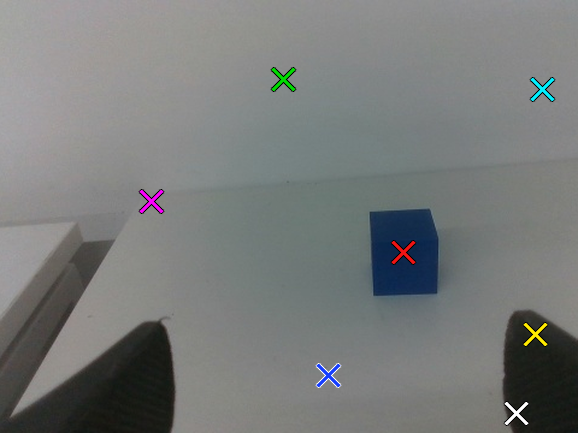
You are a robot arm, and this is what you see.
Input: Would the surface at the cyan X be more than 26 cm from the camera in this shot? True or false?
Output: true
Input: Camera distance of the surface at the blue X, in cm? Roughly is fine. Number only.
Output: 36
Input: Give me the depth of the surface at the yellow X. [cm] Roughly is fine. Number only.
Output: 10
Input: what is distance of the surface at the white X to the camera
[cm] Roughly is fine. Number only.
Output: 11
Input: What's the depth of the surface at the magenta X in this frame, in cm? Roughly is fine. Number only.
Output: 65
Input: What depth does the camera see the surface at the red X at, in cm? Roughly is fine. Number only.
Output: 40
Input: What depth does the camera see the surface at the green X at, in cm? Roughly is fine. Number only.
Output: 59
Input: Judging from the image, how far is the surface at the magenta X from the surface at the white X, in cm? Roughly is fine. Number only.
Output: 58
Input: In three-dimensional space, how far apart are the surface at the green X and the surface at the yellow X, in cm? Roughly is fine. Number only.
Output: 52
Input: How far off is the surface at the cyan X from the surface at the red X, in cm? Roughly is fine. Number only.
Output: 31
